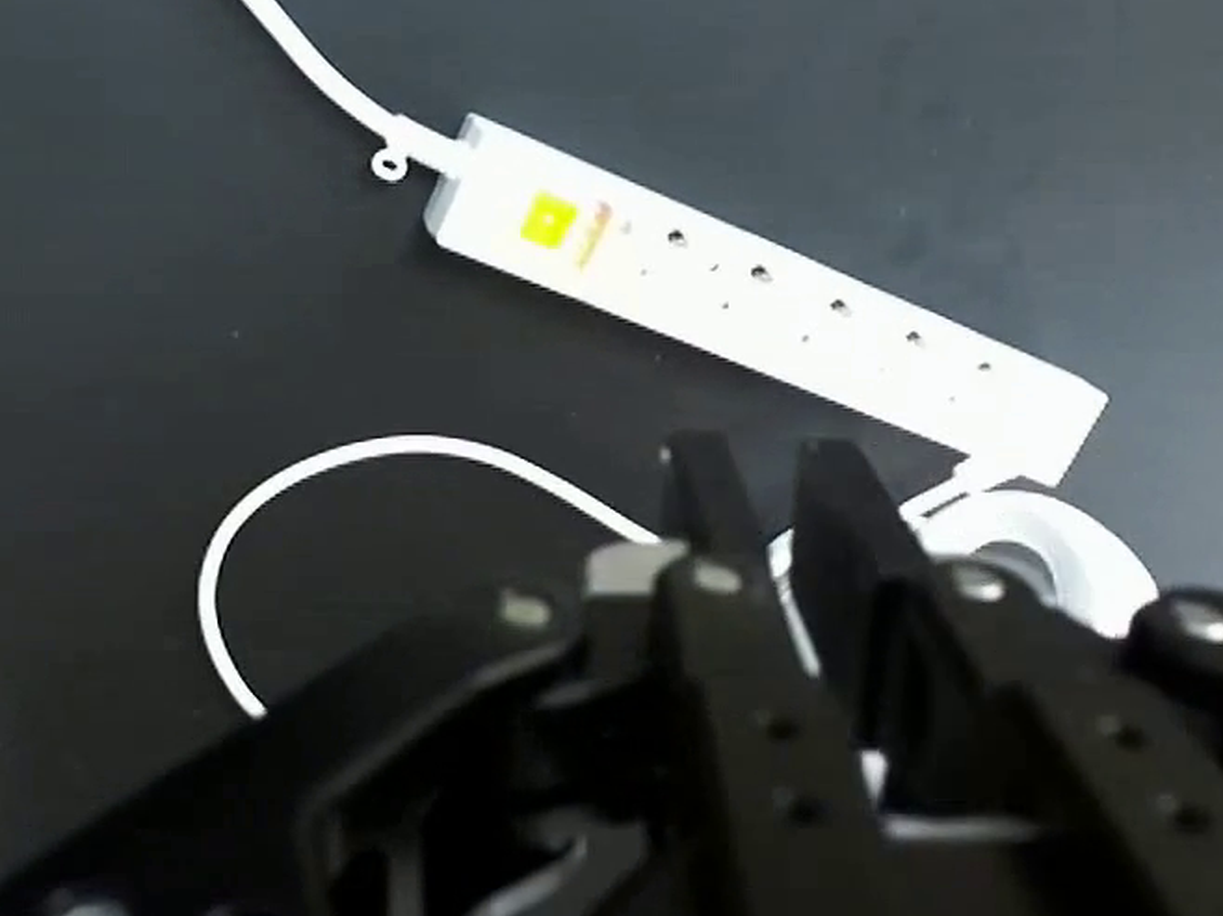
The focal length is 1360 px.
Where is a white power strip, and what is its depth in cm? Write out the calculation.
Position in the image: (532, 212)
Endpoints: (741, 364), (789, 249)
Span in the image = √((789 - 741)² + (364 - 249)²) = 125 px
Real span ≈ 5.3 cm
Depth = focal length · real span / span in the image = 1360 · 5.3 / 125 = 57.7 cm
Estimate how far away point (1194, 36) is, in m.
0.61
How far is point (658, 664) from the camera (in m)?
0.12
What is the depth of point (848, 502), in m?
0.15
